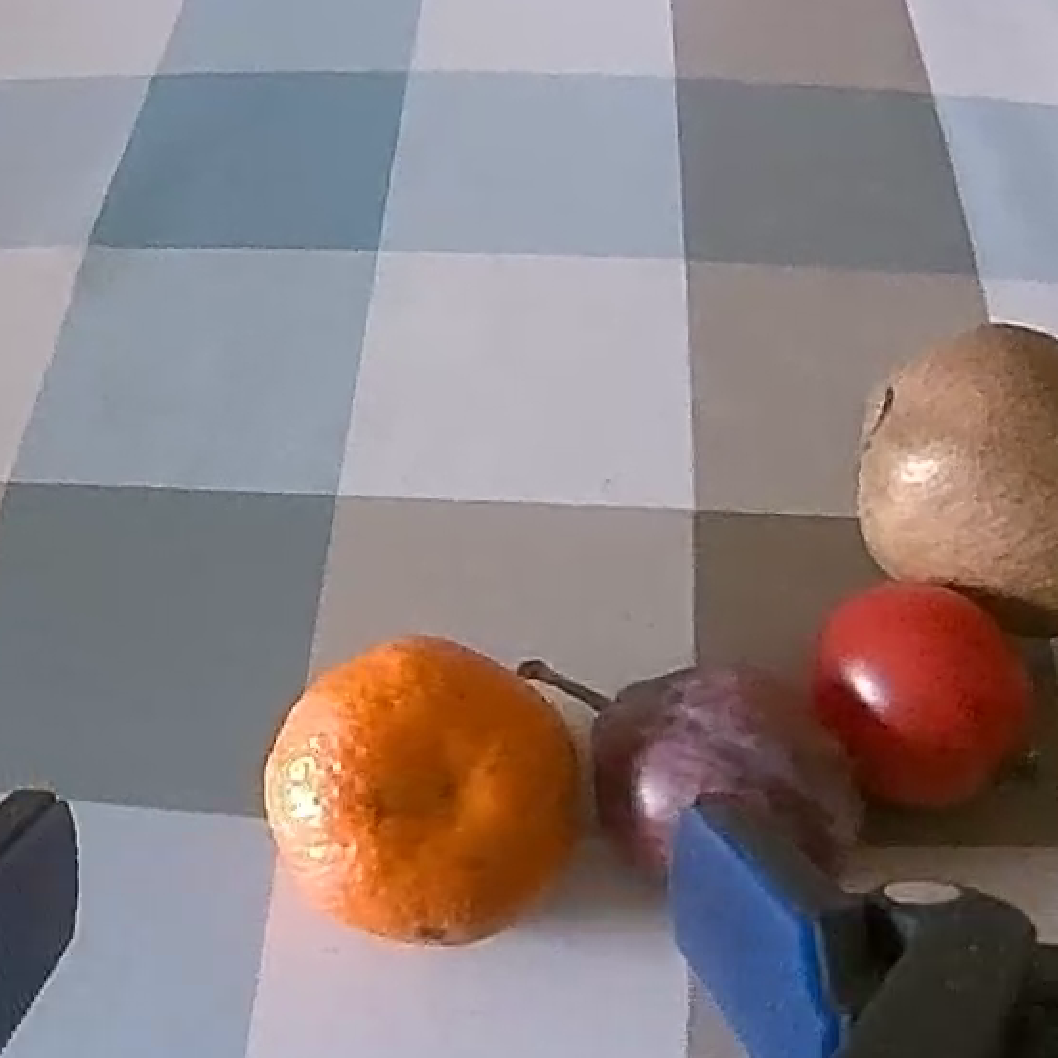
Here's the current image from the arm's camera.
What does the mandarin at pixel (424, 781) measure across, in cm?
My estimate is 4.3 cm.
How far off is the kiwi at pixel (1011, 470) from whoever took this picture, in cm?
I'd estimate 19.6 cm.
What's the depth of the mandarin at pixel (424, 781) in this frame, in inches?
About 7.3 in from the camera.
